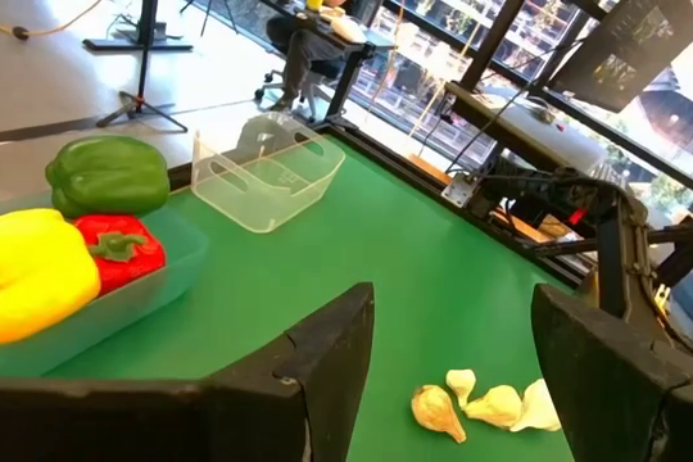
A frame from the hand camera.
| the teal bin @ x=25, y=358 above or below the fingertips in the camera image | Below |
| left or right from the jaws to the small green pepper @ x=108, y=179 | Left |
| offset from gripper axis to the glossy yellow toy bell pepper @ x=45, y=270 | Left 8.9 inches / down 1.9 inches |
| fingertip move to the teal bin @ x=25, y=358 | Left 10.8 inches / down 4.8 inches / forward 5.5 inches |
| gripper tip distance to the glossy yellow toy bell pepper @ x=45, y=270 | 10.3 inches |
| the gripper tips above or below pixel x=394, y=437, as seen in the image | Above |
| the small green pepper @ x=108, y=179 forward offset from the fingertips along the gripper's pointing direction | 9.5 inches |
